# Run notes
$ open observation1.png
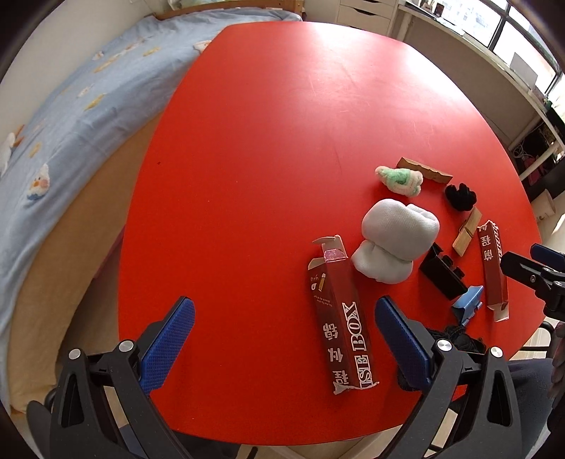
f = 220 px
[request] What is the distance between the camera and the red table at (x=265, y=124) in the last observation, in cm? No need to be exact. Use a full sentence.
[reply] The depth of the red table at (x=265, y=124) in the last observation is 18 centimetres.
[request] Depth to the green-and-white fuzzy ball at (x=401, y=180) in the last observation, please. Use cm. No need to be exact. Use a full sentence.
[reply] The camera depth at the green-and-white fuzzy ball at (x=401, y=180) in the last observation is 14 centimetres.
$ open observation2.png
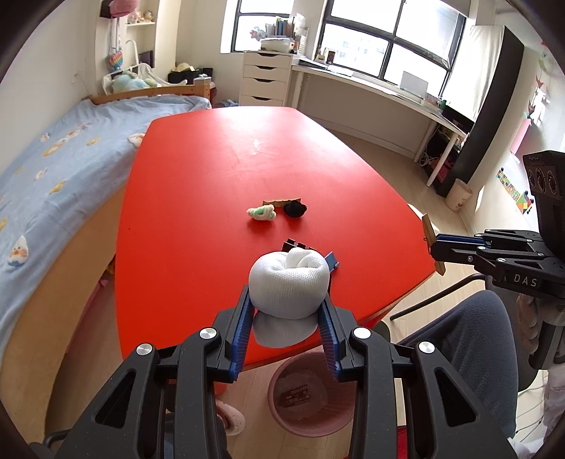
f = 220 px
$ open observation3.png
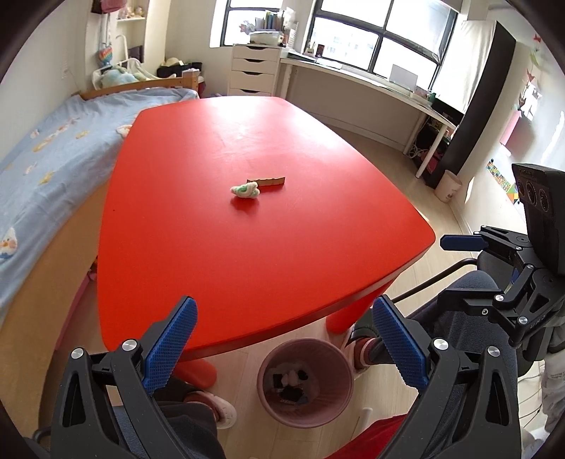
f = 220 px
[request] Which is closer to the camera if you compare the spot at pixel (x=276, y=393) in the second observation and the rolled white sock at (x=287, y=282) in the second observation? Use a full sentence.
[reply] Between the spot at pixel (x=276, y=393) in the second observation and the rolled white sock at (x=287, y=282) in the second observation, the one that comes first in depth is the rolled white sock at (x=287, y=282) in the second observation.
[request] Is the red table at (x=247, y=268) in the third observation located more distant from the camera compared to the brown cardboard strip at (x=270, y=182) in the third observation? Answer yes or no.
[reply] No
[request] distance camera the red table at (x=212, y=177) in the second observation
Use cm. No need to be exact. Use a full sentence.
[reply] The picture puts the red table at (x=212, y=177) in the second observation at a depth of 36 centimetres.
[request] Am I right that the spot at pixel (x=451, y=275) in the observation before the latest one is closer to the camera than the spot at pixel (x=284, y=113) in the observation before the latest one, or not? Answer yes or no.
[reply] No
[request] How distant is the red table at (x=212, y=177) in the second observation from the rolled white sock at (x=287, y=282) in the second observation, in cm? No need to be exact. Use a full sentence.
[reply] The distance from the rolled white sock at (x=287, y=282) in the second observation to the red table at (x=212, y=177) in the second observation is 33 centimetres.
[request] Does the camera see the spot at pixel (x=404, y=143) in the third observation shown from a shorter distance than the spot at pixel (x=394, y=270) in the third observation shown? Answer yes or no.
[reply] No
